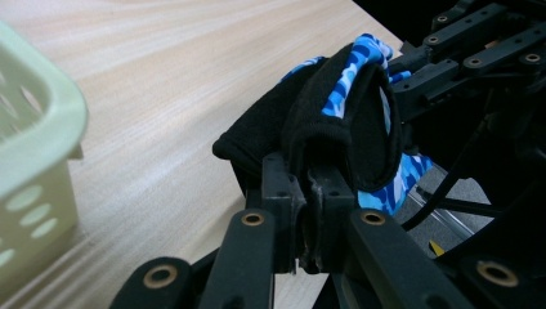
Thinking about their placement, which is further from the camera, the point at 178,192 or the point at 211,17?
the point at 211,17

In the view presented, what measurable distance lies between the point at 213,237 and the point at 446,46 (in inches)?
6.76

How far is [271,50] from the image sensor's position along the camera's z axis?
0.269 m

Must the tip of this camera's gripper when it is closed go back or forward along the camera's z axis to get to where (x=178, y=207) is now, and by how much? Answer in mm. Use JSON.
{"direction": "forward", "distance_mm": 39}

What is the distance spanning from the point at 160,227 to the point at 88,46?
13.3 cm

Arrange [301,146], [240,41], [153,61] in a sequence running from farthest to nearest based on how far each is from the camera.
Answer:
[240,41] > [153,61] > [301,146]

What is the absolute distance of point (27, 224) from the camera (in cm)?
9.2

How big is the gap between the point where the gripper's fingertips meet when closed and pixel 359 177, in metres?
0.025

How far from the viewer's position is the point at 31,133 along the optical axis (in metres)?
0.062

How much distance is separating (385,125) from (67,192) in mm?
129

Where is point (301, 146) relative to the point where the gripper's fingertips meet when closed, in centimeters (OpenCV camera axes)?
(0.0, -1.0, -2.4)

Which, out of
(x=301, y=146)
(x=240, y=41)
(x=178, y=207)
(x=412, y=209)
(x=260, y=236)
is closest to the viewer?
(x=260, y=236)

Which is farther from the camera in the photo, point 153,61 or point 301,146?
point 153,61

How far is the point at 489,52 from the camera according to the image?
14.0 cm

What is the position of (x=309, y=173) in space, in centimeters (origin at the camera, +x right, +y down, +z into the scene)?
(1.1, 0.6, 8.6)

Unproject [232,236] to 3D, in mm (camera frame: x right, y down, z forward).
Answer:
(-9, 18, 62)

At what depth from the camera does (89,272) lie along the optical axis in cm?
12.1

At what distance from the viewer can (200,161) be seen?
17.3cm

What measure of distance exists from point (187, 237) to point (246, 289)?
0.107m

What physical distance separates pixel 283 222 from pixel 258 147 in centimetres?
3.4

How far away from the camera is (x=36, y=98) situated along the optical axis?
0.247 feet

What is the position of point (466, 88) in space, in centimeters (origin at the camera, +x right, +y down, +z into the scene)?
(10.0, -3.5, 14.4)

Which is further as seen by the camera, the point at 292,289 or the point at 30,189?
the point at 292,289

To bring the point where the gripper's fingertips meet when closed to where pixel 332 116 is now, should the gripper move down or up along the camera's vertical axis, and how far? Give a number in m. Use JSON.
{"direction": "up", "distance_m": 0.020}

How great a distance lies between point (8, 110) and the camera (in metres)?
0.094

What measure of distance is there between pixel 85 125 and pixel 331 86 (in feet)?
0.241

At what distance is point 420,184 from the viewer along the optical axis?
51.72 inches
